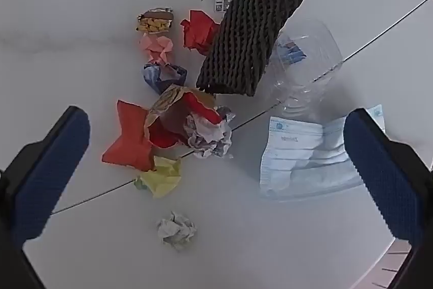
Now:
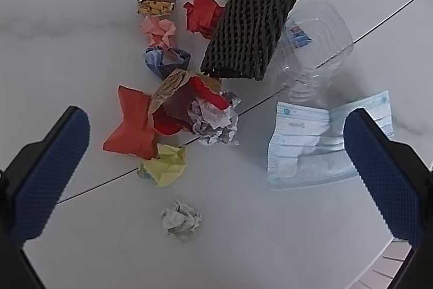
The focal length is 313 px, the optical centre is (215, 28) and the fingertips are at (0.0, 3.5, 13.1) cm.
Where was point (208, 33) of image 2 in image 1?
[204, 50]
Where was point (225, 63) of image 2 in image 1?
[219, 80]
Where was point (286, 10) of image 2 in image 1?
[277, 28]
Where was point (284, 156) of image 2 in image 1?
[277, 169]
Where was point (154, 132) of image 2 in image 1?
[150, 145]
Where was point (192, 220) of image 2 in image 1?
[187, 230]
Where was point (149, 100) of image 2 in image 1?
[146, 114]
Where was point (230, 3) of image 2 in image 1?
[225, 21]
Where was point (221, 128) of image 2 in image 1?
[215, 142]
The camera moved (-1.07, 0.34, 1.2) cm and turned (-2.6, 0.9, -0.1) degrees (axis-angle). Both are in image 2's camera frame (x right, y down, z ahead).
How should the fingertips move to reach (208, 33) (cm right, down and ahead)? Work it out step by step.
Match in image 1: (204, 50)
Lens distortion: small
Without the rotation = (204, 50) rotated by (2.6, -0.9, 0.1) degrees = (199, 36)
Shift in x = 199 - 208 = -9 px, too small to triangulate
Depth by eye ~ 36.3 cm
Right of the camera = (x - centre x) * depth / focal length = (208 - 215) * 36.3 / 313 = -0.8 cm
Down from the camera = (y - centre y) * depth / focal length = (33 - 28) * 36.3 / 313 = 0.6 cm
Offset = (right, down, depth) - fingertips = (-0.8, 0.6, 36.3) - (0.0, 3.5, 13.1) = (-0.8, -2.9, 23.2) cm
Between the fingers? no
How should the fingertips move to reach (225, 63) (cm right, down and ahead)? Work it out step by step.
Match in image 1: (219, 80)
Lens distortion: small
Without the rotation = (219, 80) rotated by (2.6, -0.9, 0.1) degrees = (214, 66)
Shift in x = 214 - 225 = -11 px
Pixels from centre = 214 - 215 = -1 px
Depth = (focal length * move right - pixels from centre * move ahead) / shift = (313 * (-1.07) - (-1) * 1.2) / (-11) = (-334.91 - (-1.2)) / (-11) = -333.71 / (-11) = 30.3 cm
Right of the camera = (x - centre x) * depth / focal length = (225 - 215) * 30.3 / 313 = 1.0 cm
Down from the camera = (y - centre y) * depth / focal length = (63 - 28) * 30.3 / 313 = 3.4 cm
Offset = (right, down, depth) - fingertips = (1.0, 3.4, 30.3) - (0.0, 3.5, 13.1) = (1.0, -0.1, 17.2) cm
Between the fingers? no
